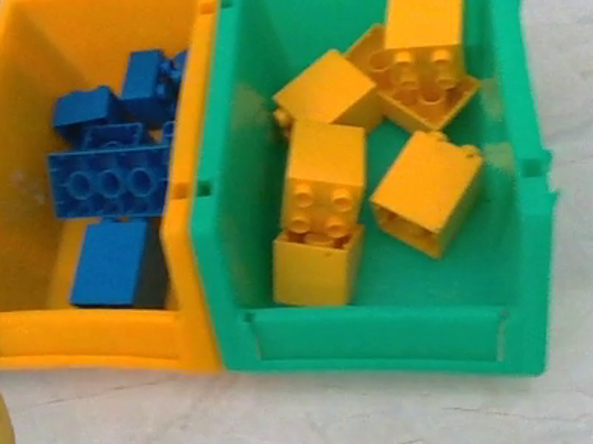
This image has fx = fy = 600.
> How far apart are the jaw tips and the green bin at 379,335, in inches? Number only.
5.1
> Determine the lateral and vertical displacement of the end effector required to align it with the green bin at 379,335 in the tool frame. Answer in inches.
1.1 to the right, 2.8 down
